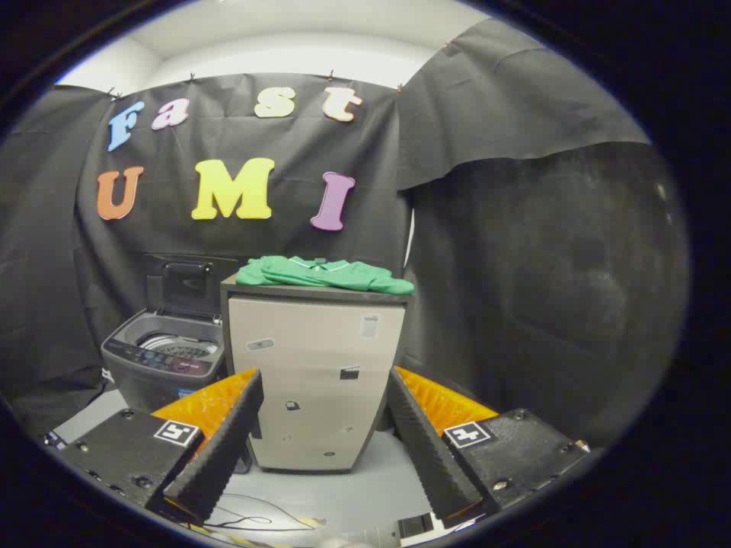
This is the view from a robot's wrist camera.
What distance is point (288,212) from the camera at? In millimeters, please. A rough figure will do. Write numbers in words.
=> nine hundred sixty-six millimetres
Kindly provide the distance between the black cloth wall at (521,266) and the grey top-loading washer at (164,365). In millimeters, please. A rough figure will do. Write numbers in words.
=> nine hundred thirteen millimetres
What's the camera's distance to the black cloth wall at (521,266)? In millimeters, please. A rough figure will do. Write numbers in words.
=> five hundred thirty-eight millimetres
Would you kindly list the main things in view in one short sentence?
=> There are colourful letters on black cloth, a washing machine, a pale cabinet with a folded green garment on top, and two gripper fingers.
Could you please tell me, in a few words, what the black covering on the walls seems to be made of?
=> Black cloth or fabric
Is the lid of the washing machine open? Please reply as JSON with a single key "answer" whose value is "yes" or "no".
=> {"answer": "yes"}
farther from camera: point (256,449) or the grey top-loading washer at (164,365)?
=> point (256,449)
